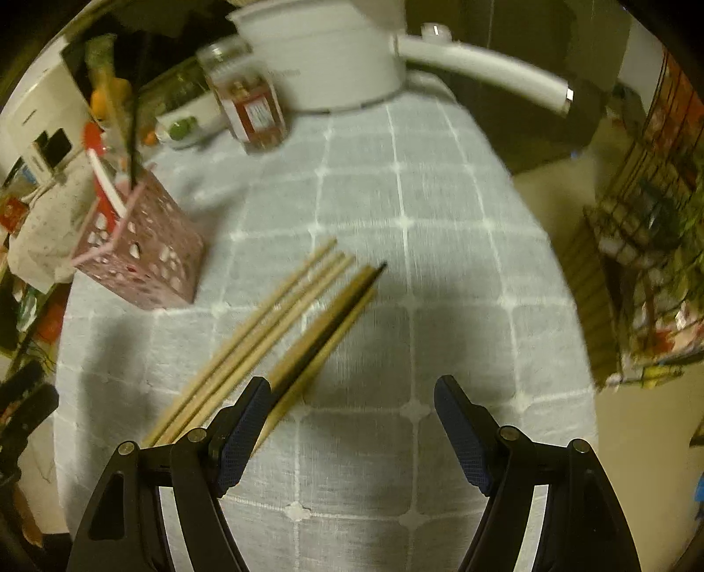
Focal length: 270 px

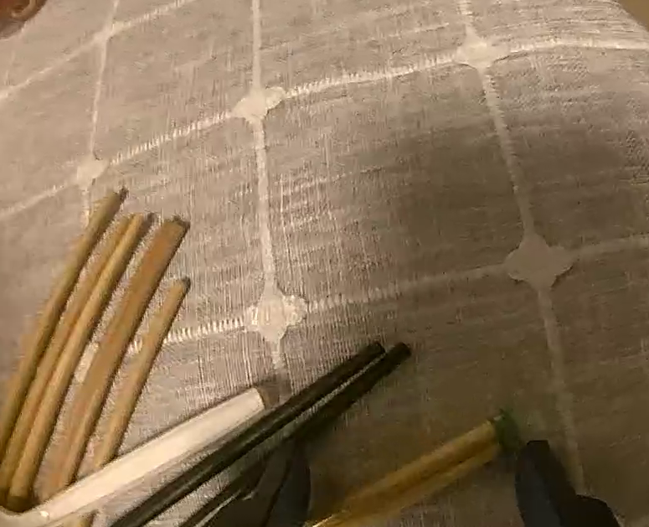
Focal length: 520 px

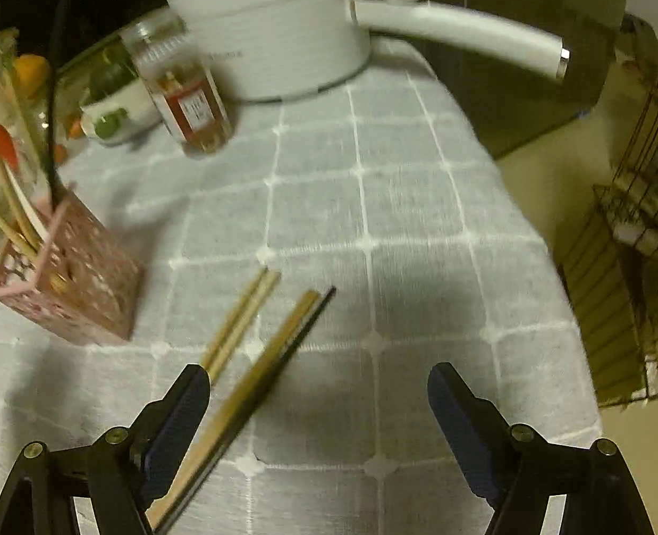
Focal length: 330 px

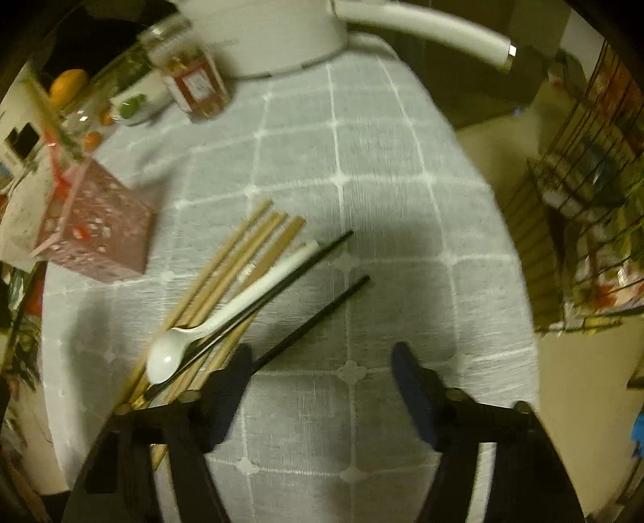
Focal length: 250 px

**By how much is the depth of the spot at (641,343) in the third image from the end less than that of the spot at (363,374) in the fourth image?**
1.3 inches

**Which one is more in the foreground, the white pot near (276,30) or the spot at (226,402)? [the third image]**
the spot at (226,402)

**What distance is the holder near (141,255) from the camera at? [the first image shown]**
about 5.4 inches

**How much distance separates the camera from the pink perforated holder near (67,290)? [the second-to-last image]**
about 5.8 inches

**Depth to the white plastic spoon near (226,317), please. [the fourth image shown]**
about 6.1 inches

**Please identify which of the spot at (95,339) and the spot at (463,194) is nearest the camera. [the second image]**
the spot at (463,194)

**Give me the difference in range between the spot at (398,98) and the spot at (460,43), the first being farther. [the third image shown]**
about 3.0 inches

